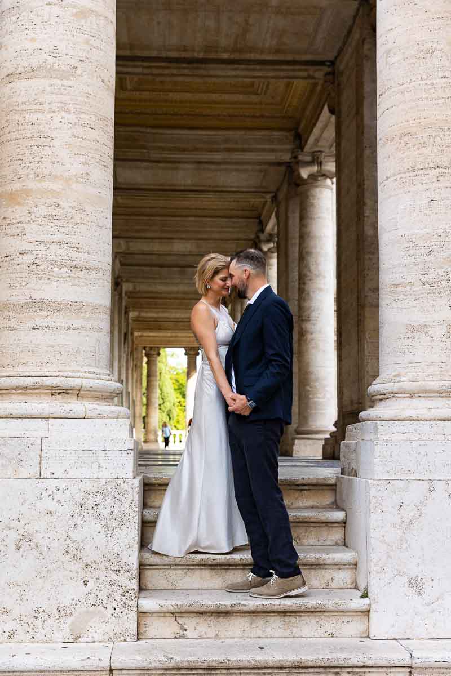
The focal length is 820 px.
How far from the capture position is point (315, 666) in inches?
224

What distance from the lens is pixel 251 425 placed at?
6422 mm

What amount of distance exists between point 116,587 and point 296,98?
48.8ft

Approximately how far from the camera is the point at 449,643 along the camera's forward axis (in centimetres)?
607

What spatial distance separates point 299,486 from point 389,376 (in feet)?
4.85

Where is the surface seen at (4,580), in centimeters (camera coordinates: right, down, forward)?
(-163, 179, 602)

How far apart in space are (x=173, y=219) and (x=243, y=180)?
4632 mm

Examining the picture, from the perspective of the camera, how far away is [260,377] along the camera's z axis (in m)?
6.46

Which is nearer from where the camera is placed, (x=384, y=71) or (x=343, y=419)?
(x=384, y=71)

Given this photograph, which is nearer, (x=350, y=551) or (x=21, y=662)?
(x=21, y=662)

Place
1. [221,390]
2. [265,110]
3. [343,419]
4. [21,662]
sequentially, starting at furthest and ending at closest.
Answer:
1. [265,110]
2. [343,419]
3. [221,390]
4. [21,662]

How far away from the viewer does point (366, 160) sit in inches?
520

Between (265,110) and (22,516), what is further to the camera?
(265,110)

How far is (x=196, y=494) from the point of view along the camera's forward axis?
6.82 meters

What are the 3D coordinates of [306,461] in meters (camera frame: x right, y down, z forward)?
(1.43, 2.17, 14.42)

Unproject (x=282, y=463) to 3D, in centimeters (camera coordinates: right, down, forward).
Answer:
(90, 199, 1293)

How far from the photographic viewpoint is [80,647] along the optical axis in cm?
590

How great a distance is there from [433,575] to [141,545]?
2.48 meters

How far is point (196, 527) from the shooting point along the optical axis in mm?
6727

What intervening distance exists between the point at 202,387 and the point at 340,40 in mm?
10326

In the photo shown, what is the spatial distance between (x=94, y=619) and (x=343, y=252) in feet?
33.0

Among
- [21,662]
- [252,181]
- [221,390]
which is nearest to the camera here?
[21,662]

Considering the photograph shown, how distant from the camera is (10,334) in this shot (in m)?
6.54
